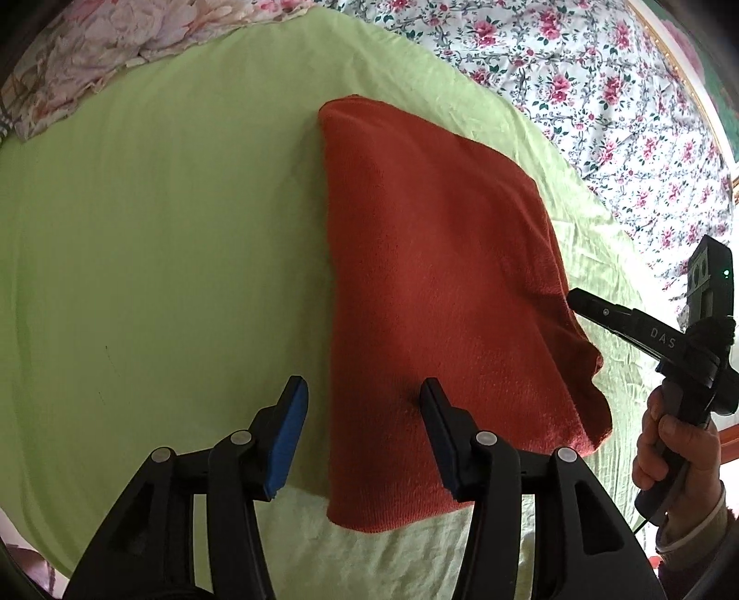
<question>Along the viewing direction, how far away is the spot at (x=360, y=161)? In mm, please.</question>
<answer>170 millimeters</answer>
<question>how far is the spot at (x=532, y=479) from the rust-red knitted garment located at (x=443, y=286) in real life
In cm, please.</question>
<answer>12.1 centimeters</answer>
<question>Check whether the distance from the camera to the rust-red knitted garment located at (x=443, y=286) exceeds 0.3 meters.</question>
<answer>nope</answer>
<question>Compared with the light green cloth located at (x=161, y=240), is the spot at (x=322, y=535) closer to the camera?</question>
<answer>yep</answer>
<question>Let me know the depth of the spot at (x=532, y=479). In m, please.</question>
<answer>0.063 meters</answer>
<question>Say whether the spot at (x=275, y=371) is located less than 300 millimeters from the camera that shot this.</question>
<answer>yep</answer>
